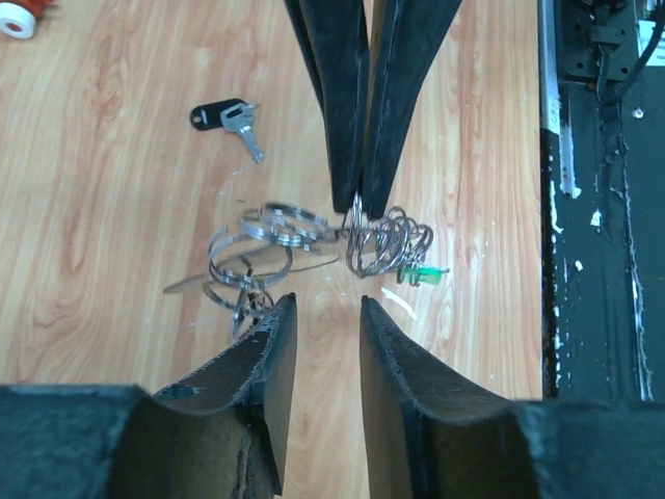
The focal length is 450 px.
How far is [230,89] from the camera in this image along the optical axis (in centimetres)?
37.9

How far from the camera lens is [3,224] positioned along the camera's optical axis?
341 mm

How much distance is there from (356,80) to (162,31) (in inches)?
14.42

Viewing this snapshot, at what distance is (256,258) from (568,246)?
24.9 cm

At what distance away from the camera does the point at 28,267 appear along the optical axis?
0.334m

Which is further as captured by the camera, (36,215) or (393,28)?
(36,215)

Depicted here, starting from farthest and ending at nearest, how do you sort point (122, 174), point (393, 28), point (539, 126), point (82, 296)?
point (539, 126) > point (122, 174) > point (82, 296) > point (393, 28)

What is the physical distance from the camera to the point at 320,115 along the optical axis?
377mm

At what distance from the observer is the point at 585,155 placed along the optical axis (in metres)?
0.380

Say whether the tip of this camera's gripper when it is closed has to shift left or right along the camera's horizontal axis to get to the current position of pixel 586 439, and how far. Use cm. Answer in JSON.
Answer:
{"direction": "right", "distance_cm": 2.0}

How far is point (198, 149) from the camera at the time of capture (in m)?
0.364

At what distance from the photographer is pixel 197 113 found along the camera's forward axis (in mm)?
369

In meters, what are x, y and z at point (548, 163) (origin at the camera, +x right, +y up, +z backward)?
(0.182, 0.072, -0.378)

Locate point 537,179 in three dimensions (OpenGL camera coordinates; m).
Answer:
(0.170, 0.058, -0.372)

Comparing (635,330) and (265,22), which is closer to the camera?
(635,330)

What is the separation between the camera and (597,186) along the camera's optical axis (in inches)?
14.68

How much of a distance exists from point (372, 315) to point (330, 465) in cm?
22.9

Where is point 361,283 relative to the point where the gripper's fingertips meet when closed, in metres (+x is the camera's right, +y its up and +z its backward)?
(0.023, -0.007, -0.194)

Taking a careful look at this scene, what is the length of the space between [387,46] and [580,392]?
33.0cm

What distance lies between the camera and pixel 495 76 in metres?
0.395

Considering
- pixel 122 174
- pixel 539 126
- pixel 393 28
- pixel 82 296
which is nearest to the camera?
pixel 393 28

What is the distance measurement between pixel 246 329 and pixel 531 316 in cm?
21.6

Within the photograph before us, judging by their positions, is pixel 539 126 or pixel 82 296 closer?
pixel 82 296

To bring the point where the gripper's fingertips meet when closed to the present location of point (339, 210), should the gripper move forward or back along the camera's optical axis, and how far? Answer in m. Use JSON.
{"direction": "back", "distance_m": 0.029}

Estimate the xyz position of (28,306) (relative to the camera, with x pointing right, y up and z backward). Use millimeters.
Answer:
(-224, -42, -327)

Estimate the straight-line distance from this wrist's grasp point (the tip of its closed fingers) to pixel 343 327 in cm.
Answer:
19.0

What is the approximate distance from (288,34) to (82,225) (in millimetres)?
235
